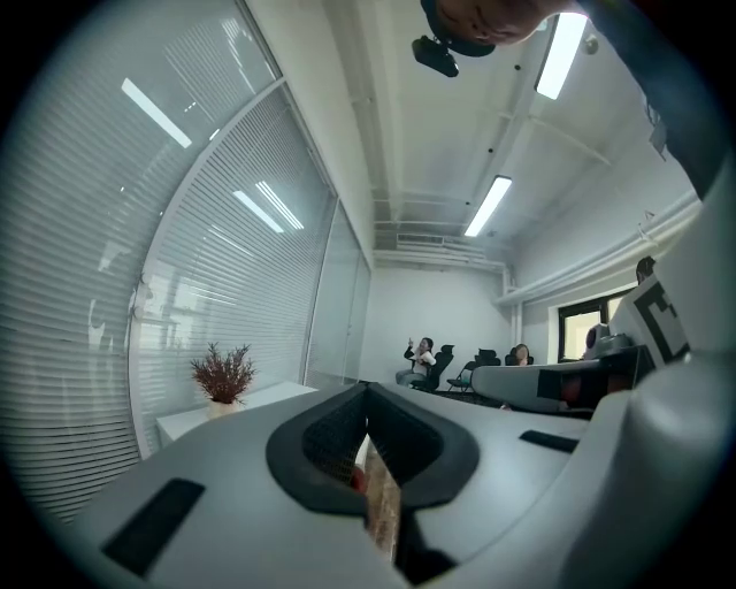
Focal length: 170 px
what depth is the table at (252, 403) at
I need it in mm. Close to 629 mm.
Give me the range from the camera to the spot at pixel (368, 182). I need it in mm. I'd say 2598 mm.
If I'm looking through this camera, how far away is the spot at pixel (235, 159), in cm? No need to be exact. I'd estimate 51 cm.
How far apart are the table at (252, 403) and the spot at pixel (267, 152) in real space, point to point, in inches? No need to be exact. Around 49 in, point to point.
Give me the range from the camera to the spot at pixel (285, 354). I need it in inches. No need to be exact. 41 in from the camera.
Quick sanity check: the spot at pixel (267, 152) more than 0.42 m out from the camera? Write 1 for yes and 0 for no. 1
